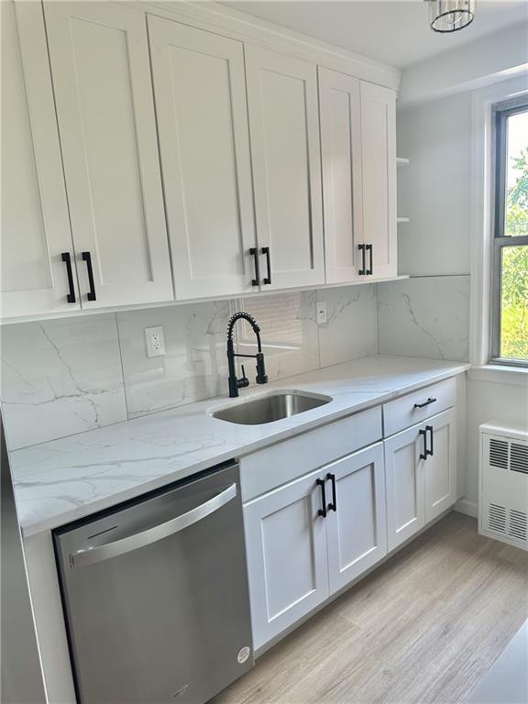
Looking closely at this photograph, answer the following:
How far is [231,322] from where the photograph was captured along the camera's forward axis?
2.03 metres

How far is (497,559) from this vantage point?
2283 millimetres

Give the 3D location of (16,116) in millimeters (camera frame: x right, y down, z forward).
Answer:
(-677, -645, 1260)

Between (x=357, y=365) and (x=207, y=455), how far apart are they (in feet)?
4.72

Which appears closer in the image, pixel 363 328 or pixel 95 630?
pixel 95 630

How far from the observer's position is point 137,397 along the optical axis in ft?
6.20

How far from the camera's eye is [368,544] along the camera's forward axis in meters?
2.06

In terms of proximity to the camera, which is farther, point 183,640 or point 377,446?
point 377,446

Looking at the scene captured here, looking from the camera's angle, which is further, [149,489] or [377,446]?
[377,446]

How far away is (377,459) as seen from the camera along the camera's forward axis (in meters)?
2.04

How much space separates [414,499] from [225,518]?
122 centimetres

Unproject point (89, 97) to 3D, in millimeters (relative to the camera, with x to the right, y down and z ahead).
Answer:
(-525, -765, 1381)

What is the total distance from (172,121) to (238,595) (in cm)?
163

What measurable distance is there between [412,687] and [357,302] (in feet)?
6.25

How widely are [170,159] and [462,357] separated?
190cm

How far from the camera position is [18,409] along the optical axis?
5.25 ft

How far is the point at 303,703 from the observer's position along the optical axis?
160 cm

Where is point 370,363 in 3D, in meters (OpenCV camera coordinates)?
(0.63, 0.07, 2.71)

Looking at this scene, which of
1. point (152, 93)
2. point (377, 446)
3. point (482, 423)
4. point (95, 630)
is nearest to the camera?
point (95, 630)

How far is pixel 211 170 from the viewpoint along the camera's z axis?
169 centimetres

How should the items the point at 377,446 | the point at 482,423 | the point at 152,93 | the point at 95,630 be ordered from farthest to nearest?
1. the point at 482,423
2. the point at 377,446
3. the point at 152,93
4. the point at 95,630

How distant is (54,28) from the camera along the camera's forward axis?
1.30m

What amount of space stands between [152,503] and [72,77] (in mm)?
1257
